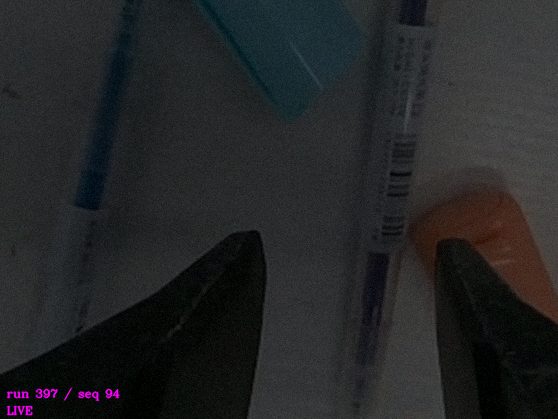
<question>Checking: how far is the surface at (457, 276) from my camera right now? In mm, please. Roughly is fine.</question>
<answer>116 mm</answer>
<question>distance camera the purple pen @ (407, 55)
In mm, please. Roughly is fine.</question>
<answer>155 mm</answer>
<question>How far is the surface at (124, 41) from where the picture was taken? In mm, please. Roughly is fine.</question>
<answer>157 mm</answer>
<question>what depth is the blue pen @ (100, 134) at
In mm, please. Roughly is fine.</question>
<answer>166 mm</answer>
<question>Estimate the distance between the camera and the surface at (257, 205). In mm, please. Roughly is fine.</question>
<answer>172 mm</answer>
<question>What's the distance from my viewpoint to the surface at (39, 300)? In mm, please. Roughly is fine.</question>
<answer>184 mm</answer>
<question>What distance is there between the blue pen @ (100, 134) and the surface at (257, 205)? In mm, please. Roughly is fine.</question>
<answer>35 mm</answer>
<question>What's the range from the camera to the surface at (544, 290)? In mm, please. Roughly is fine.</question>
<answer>166 mm</answer>
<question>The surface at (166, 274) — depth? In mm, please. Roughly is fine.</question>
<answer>180 mm</answer>
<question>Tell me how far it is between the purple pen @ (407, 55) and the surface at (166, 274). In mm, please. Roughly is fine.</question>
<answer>71 mm</answer>
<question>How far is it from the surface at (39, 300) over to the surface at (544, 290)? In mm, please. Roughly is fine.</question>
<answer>111 mm</answer>
